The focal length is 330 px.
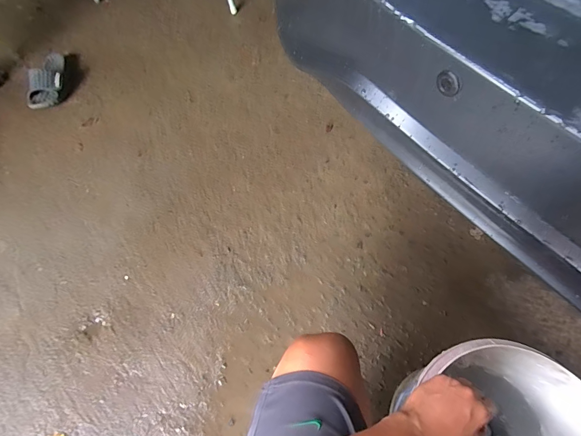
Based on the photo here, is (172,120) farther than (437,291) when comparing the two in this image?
Yes

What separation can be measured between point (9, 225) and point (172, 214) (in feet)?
1.599

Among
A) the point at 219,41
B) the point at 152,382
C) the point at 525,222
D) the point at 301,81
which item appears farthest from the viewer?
the point at 219,41

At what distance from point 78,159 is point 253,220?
2.045ft

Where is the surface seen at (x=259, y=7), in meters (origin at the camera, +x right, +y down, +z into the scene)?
(-0.126, -0.881, 1.384)

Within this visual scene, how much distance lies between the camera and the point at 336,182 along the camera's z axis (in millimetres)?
1018

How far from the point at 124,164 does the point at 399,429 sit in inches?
41.41

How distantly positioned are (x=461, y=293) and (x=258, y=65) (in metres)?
1.063

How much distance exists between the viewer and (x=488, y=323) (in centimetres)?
79.8

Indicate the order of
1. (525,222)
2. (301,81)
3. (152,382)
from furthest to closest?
(301,81) → (152,382) → (525,222)

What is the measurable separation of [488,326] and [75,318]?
1063 mm

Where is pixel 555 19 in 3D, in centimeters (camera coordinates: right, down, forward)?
(22.1, -16.5, 26.0)

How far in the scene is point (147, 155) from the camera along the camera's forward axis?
42.99 inches

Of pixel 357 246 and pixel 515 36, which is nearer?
pixel 515 36

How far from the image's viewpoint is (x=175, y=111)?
1.189 m

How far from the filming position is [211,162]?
1080 mm

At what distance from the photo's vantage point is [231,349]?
2.720 ft

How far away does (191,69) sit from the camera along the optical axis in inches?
50.73

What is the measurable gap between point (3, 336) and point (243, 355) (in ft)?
1.987

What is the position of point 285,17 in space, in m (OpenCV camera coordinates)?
(-0.006, -0.327, 0.537)

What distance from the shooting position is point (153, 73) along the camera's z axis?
4.155 ft

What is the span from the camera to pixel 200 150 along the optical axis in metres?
1.102

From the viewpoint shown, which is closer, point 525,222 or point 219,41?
point 525,222
